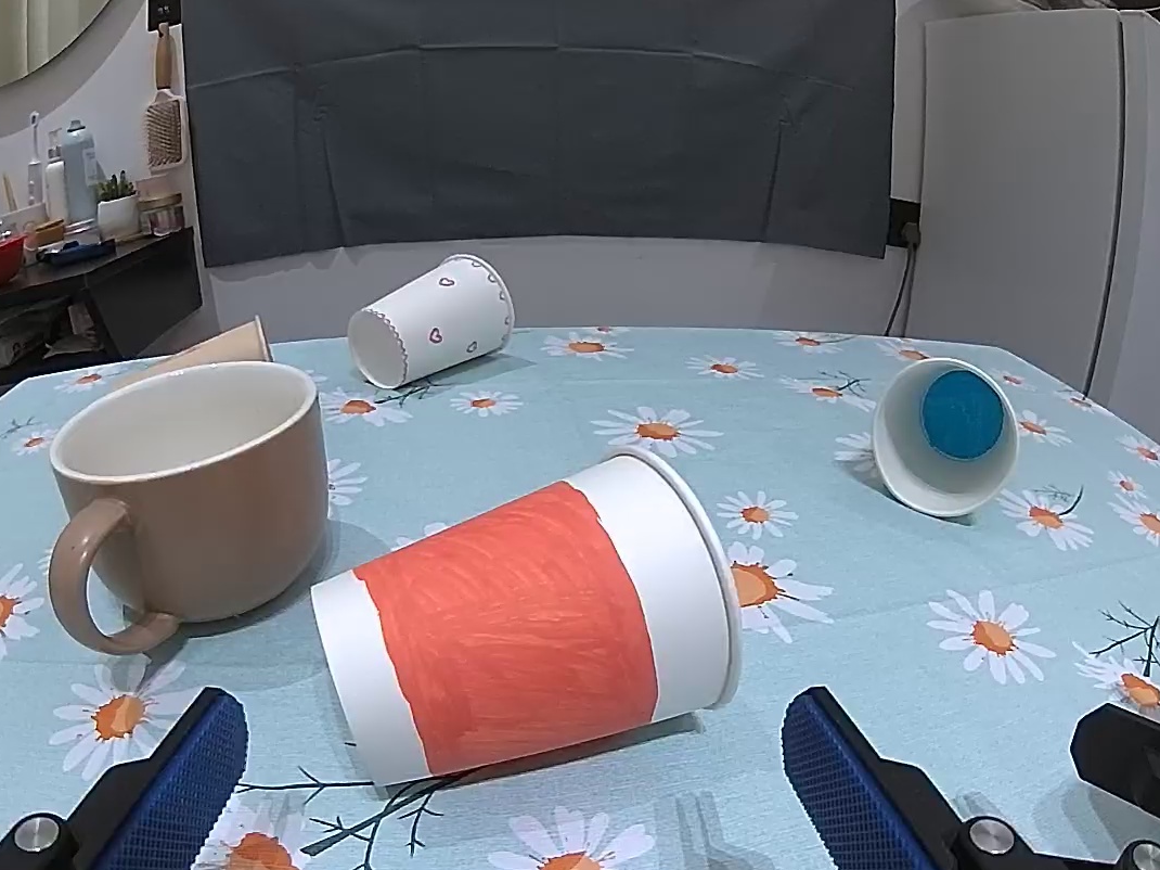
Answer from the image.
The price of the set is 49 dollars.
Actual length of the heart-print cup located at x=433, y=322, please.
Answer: close to 10.9cm
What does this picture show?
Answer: Several cups, most of them lying on their sides, are on a table with a daisy-patterned cloth, with gripper fingers at the bottom of the view.
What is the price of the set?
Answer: The set costs 49 dollars.
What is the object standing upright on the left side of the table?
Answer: It is a brown mug with a handle.
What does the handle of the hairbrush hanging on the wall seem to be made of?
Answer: It seems to be made of wood.
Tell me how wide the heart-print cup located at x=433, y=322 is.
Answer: I'd estimate 6.2cm.
